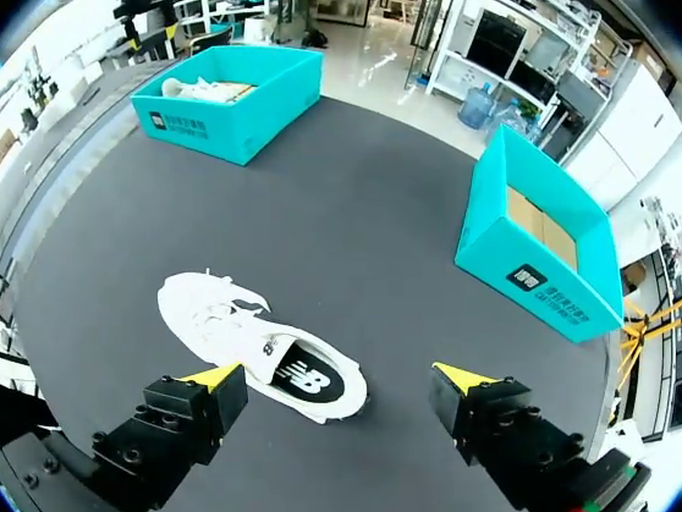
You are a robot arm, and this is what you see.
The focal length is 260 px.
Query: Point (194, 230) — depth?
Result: 0.375 meters
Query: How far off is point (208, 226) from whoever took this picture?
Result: 0.381 meters
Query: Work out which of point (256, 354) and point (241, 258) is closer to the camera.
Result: Point (256, 354)
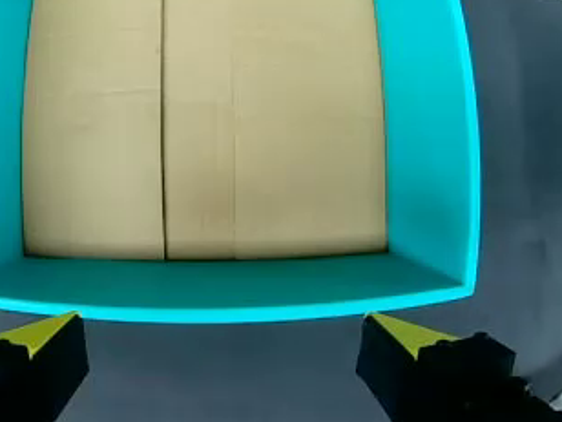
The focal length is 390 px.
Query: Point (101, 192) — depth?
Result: 0.322 meters
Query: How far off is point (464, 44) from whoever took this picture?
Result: 0.223 meters
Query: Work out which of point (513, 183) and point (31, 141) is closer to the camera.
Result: Point (31, 141)
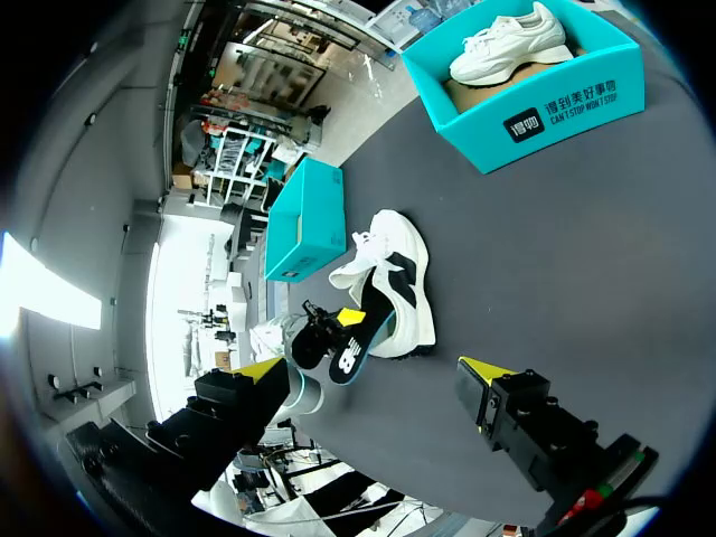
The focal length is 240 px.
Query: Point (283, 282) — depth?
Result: 1.073 meters
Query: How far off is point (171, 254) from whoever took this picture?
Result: 3.232 meters
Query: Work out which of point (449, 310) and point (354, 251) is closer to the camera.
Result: Point (449, 310)
